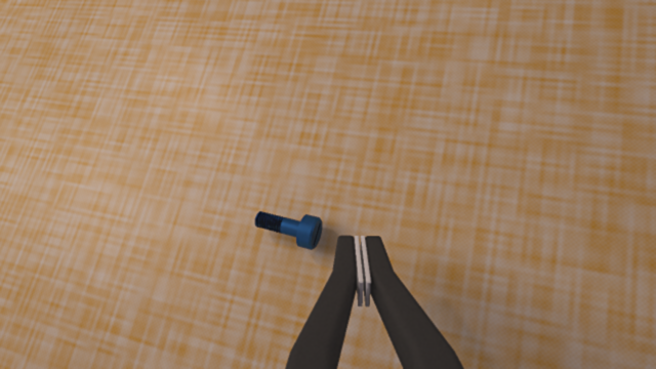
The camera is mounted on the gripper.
quick q: the bolt at pixel <298, 229> under 10cm from the cam? Answer: no
Does the surface at <129, 245> fall at a range of less than 9cm from the camera? Answer: no
How distant is the surface at <484, 91> from the surface at <576, 80>? I need it in cm. No need to be exact. Just the number. Answer: 4
Based on this photo, what's the distance between the bolt at pixel <298, 229> and the surface at <361, 78>? I need it in cm. No need to be exact. Just the number. Answer: 9
Roughly how far is the surface at <168, 265> from the surface at <129, 245> in the actual scene? I need it in cm. No need to be exact. Just the number. Answer: 3
Report the depth value at the surface at <44, 323>. I need it in cm. No need to be exact. Just the number. Answer: 21
Would you say the surface at <268, 244> lies more than 10cm from where the camera is? Answer: yes
